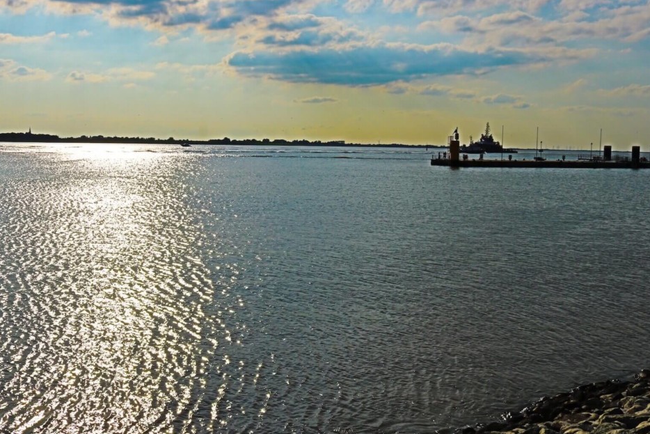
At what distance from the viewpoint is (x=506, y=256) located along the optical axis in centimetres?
2854

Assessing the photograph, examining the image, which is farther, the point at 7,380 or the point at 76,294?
the point at 76,294

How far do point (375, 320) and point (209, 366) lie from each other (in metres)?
5.27

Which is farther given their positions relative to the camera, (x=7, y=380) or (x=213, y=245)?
(x=213, y=245)

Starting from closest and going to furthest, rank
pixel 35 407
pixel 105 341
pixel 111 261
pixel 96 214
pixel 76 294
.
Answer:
pixel 35 407
pixel 105 341
pixel 76 294
pixel 111 261
pixel 96 214

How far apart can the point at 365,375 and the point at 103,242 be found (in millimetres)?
20785

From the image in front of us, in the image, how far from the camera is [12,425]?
36.9 feet

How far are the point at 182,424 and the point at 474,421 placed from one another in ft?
16.4

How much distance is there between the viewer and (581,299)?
20.6 metres

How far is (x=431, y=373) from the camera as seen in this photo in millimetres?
13976

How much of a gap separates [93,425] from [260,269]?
45.0 feet

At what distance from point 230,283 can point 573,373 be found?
467 inches

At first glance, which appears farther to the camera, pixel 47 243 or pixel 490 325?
pixel 47 243

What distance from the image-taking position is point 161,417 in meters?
11.8

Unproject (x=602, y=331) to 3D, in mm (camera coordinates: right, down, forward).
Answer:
(7017, 2885, 17135)

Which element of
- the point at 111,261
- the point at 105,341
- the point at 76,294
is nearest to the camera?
the point at 105,341

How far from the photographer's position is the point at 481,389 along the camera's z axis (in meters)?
13.1

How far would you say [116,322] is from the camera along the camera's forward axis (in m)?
17.5

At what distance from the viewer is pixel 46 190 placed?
6196cm

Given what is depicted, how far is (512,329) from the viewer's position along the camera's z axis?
56.4 feet

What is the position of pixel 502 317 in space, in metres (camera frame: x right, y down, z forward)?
(4.81, 2.72, 18.36)

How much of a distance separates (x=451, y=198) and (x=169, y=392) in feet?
159

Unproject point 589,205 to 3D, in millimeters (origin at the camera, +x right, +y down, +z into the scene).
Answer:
(20949, -942, 53365)
